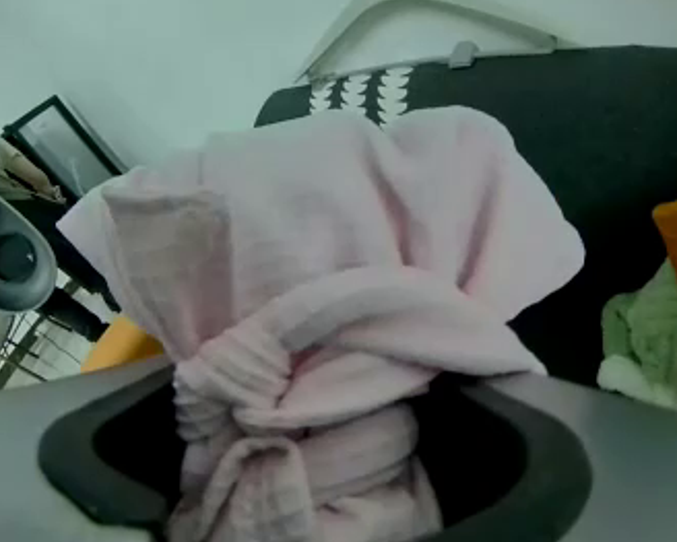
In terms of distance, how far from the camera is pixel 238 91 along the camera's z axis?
0.558 m

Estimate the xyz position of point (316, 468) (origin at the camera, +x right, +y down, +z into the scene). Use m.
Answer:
(-0.005, 0.054, 0.082)

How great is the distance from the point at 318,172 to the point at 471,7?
33.1 centimetres

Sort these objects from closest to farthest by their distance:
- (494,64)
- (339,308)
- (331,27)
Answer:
(339,308) < (494,64) < (331,27)

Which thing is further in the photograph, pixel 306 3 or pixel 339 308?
pixel 306 3

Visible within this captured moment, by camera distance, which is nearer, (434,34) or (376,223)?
(376,223)

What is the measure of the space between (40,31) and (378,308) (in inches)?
61.66

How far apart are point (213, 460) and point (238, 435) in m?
0.014

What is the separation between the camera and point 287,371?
81 mm

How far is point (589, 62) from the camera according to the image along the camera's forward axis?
0.698 ft

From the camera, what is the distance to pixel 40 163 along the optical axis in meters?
1.076

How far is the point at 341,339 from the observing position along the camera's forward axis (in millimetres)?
79

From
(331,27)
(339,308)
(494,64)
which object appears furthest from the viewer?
(331,27)

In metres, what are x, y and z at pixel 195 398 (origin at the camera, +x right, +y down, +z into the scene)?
(-0.038, 0.036, 0.080)

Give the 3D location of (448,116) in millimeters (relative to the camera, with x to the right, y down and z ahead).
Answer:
(38, -50, 92)

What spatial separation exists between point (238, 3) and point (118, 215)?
0.520 meters

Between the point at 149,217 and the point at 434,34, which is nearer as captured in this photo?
the point at 149,217

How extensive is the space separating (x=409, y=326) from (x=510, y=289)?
3.6cm

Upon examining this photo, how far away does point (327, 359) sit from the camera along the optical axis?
82 millimetres

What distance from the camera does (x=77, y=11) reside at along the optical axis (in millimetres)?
503

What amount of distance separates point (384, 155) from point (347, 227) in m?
0.025

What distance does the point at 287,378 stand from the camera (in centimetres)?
8.2

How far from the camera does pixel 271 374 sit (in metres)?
0.080
